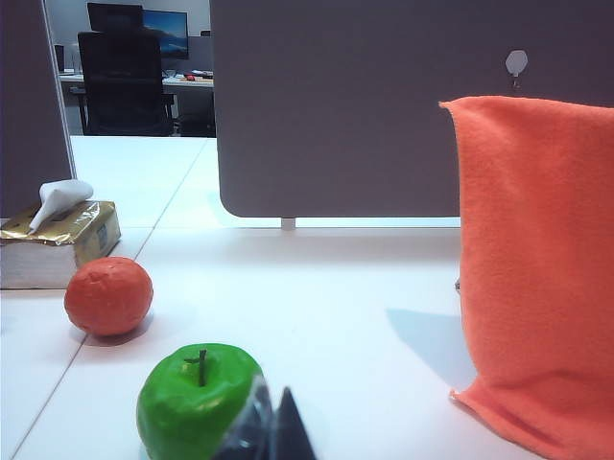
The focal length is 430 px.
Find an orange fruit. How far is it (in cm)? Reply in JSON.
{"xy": [109, 291], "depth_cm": 37.5}
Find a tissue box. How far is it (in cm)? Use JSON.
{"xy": [43, 259], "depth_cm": 46.8}
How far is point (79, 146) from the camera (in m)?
1.178
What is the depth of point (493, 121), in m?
0.308
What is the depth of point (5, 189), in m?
0.600
